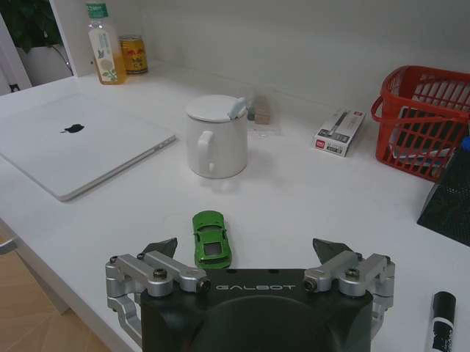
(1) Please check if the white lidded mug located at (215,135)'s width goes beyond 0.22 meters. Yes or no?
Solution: No.
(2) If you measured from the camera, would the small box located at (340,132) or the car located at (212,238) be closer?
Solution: The car.
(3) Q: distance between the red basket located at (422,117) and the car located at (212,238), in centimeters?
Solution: 30.6 centimeters.
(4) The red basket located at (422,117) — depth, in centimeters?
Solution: 36.5 centimeters.
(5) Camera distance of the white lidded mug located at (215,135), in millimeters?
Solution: 376 millimeters.
